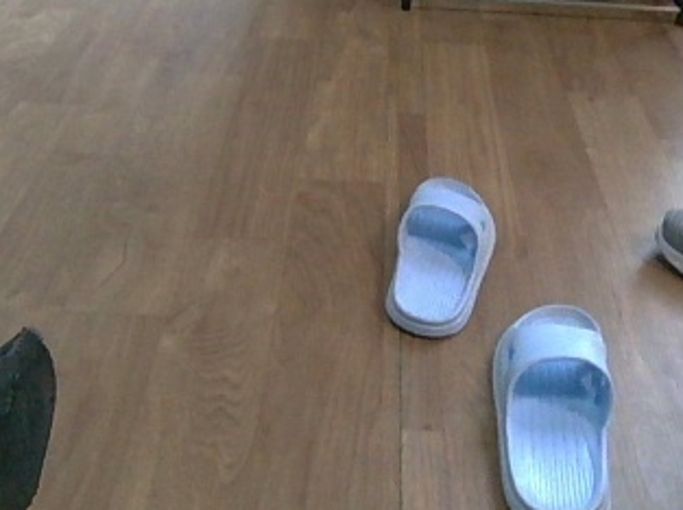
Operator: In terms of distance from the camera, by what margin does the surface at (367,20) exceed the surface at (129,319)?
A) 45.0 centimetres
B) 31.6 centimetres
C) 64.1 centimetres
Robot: C
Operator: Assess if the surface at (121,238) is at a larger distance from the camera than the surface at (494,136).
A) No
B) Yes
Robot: A
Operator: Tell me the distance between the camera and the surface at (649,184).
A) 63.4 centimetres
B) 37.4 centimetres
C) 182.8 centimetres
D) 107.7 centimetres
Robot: D
